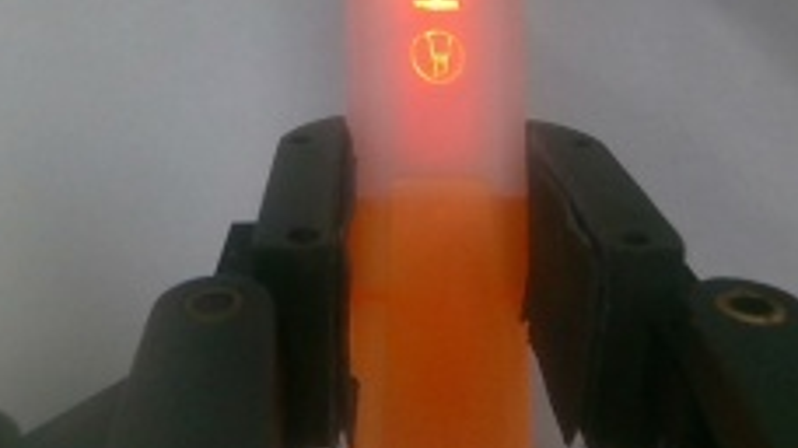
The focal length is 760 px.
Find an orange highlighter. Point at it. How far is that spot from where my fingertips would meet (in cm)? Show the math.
Where the fingertips would meet: at (426, 180), depth ≈ 11.2 cm
Orange highlighter: at (442, 442), depth ≈ 8.2 cm
Forward = object depth − fingertip depth = 8.2 − 11.2 = -3.0 cm
Right of the fingertips ≈ -0.1 cm
Down from the fingertips ≈ 2.7 cm
Total distance = √(forward² + right² + down²) = √((-3.0)² + (-0.1)² + 2.7²) = 4.0 cm
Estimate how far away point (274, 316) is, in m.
0.066
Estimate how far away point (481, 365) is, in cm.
8.2
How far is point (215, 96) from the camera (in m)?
0.157
